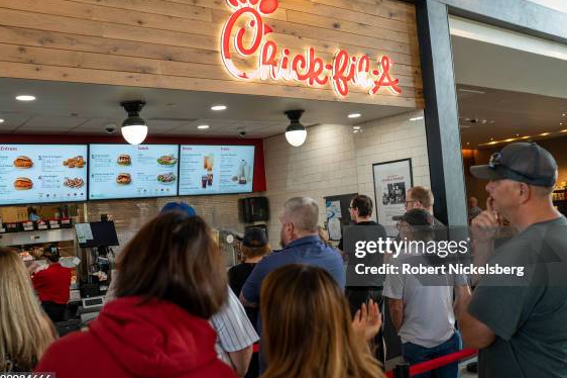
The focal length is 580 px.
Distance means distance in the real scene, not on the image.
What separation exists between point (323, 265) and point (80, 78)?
191 cm

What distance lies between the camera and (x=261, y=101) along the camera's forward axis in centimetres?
461

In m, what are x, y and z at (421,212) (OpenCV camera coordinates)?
(0.74, 0.13, 3.12)

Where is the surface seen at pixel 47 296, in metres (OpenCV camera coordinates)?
(-2.13, 0.97, 5.27)

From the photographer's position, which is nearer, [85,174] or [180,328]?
[180,328]

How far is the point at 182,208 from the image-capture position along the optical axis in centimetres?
231

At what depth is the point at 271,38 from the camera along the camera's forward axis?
14.7 ft

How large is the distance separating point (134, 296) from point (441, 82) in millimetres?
4785

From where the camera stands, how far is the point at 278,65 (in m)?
4.45

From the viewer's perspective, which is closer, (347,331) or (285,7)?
(347,331)

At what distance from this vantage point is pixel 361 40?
510 centimetres

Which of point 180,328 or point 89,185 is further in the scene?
point 89,185

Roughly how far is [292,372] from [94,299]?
16.6 feet

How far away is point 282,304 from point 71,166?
6.33 metres

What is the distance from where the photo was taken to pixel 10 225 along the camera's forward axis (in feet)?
21.4

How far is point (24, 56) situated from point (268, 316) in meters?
2.62

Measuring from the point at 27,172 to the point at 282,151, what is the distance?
3472mm

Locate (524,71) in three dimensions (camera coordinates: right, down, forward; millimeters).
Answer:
(3135, -1531, 7520)

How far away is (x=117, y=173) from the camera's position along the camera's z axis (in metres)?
7.48

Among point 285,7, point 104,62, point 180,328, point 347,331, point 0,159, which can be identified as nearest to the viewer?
point 180,328

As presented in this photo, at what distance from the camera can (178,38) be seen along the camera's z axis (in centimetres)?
395

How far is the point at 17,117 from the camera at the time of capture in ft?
19.4

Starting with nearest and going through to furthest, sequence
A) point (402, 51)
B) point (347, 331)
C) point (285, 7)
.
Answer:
point (347, 331)
point (285, 7)
point (402, 51)
